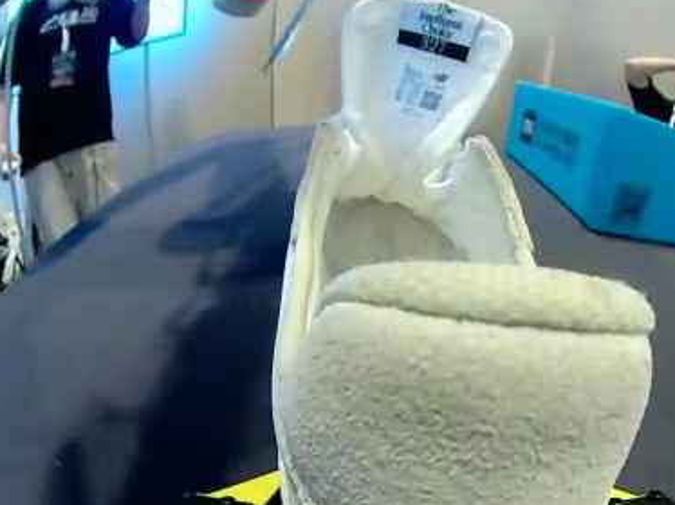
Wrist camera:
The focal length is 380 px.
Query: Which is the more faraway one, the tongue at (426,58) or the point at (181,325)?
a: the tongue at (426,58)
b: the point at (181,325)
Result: b
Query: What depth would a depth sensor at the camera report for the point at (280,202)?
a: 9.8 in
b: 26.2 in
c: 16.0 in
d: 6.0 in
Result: c
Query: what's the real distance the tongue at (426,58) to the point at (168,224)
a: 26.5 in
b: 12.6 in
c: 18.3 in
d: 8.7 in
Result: b
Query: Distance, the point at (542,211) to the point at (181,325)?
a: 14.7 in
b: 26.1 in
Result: a
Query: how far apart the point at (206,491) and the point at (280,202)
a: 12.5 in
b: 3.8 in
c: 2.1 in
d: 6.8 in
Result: a
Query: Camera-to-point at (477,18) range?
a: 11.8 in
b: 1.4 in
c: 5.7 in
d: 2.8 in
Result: c
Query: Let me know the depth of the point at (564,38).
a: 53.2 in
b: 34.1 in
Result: a
